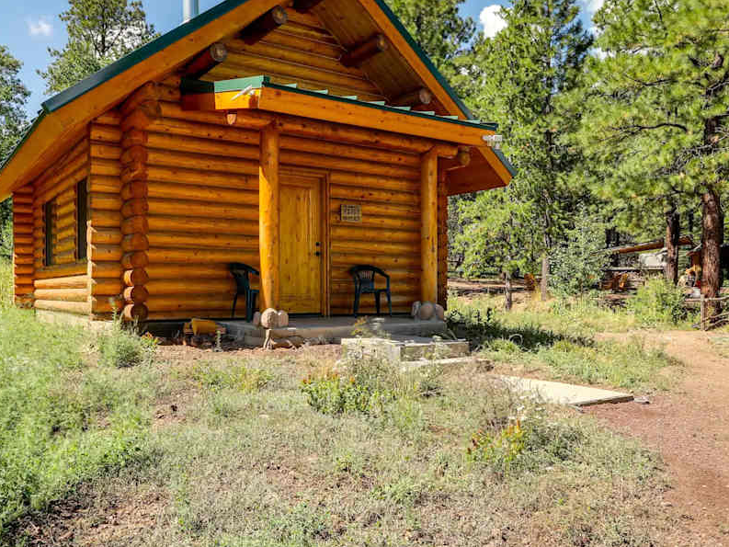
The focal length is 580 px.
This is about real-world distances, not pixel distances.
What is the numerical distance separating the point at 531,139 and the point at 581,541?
61.3ft

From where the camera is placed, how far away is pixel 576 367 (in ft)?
24.0

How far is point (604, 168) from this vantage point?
1729 centimetres

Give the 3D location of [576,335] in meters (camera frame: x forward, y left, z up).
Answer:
(10.76, -4.05, -1.16)

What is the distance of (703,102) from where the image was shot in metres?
14.3

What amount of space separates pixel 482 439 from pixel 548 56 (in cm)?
1994

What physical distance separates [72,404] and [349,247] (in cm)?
593

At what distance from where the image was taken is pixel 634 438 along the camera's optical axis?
15.6 ft

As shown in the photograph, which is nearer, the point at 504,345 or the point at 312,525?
the point at 312,525

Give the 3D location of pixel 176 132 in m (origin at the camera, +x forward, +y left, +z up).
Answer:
(8.73, 2.72, 2.08)

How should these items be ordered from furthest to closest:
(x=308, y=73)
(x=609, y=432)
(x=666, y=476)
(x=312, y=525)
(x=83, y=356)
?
(x=308, y=73), (x=83, y=356), (x=609, y=432), (x=666, y=476), (x=312, y=525)

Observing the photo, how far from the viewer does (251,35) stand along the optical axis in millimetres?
9180

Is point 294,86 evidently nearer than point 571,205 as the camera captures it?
Yes

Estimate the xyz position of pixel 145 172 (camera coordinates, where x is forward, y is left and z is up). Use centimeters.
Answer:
(843, 302, 144)

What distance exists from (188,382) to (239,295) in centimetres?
344

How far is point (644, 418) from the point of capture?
5.52 metres

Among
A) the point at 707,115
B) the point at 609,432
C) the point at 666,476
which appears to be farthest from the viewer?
the point at 707,115

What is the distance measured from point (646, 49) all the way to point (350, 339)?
1321 cm

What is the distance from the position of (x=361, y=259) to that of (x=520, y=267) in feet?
39.7

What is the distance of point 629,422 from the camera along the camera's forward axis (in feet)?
17.6

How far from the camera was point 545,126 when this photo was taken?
19.8 m

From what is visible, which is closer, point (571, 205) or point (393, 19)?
point (393, 19)

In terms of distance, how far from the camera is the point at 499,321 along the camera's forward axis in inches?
472
